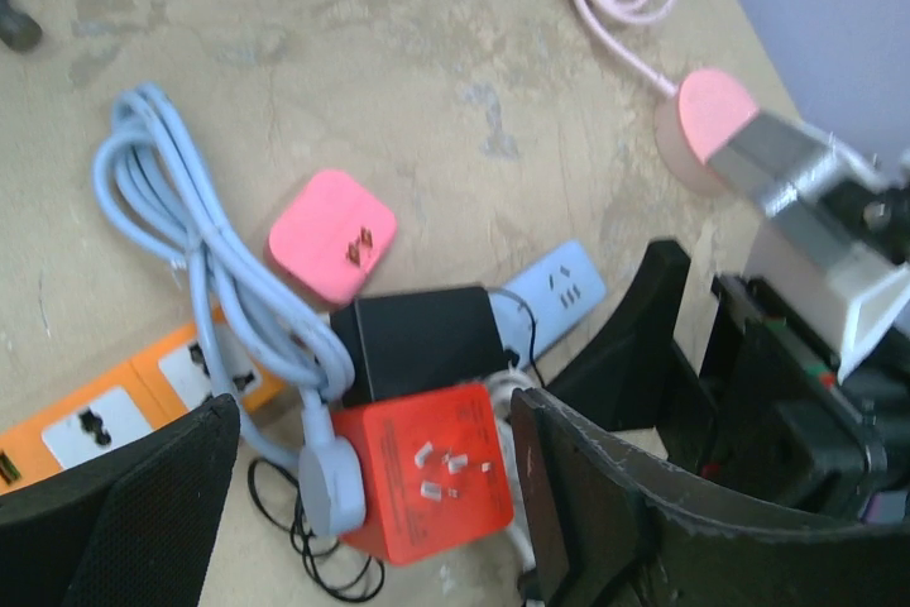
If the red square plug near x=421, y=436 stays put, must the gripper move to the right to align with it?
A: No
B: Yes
B
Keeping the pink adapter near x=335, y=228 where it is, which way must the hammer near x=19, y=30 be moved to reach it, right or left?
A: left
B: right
B
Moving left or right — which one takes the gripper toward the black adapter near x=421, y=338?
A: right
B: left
A
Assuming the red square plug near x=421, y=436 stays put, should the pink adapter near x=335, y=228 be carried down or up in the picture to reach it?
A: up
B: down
B
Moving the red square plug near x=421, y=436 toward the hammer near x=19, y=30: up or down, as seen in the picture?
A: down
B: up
B
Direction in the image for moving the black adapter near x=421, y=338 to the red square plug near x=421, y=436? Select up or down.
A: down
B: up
A
